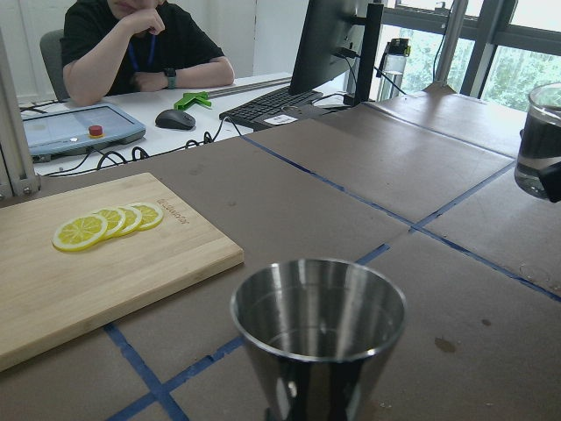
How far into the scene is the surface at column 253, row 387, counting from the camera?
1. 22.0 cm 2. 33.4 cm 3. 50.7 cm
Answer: 2.
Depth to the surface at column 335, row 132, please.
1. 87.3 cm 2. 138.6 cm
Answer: 1.
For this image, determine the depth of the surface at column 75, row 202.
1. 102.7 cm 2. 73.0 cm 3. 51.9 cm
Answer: 3.
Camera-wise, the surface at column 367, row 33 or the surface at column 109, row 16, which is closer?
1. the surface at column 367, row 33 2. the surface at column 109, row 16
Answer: 1.
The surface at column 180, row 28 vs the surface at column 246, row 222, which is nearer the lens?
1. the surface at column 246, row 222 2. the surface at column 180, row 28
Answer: 1.
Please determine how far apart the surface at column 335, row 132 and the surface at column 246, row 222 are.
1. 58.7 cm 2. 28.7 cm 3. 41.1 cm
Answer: 3.
